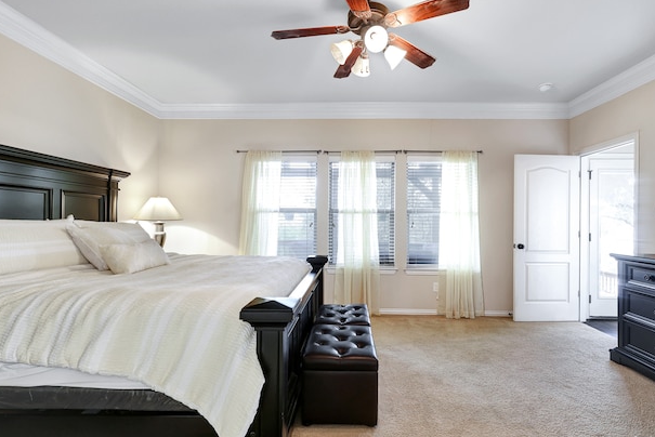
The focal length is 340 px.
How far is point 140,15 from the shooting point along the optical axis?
2.51 meters

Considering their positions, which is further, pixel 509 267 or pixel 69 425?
pixel 509 267

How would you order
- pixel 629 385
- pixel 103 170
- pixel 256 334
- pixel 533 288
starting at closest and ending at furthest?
pixel 256 334 → pixel 629 385 → pixel 103 170 → pixel 533 288

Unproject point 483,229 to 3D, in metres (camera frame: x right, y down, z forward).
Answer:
(1.98, 0.14, 4.29)

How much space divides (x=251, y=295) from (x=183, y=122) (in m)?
3.71

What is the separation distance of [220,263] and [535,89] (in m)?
3.77

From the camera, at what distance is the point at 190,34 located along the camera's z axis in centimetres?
274

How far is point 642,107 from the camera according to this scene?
3183 millimetres

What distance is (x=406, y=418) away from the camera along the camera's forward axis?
2056mm

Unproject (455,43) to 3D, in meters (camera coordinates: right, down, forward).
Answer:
(1.06, -1.45, 2.80)

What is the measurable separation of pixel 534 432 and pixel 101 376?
2.22 metres

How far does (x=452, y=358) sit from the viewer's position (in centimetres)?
295

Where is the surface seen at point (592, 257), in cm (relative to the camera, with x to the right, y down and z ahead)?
(338, 50, 429)

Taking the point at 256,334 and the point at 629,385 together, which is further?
the point at 629,385

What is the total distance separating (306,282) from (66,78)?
2846mm

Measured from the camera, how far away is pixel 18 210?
248 centimetres

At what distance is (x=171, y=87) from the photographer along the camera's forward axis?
3.86 meters

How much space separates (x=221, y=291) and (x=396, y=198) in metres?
3.18

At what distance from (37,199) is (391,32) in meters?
2.94

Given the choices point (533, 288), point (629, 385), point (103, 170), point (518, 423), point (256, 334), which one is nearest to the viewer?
point (256, 334)

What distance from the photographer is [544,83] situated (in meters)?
3.60

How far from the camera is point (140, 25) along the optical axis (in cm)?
264

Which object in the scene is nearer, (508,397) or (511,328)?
(508,397)
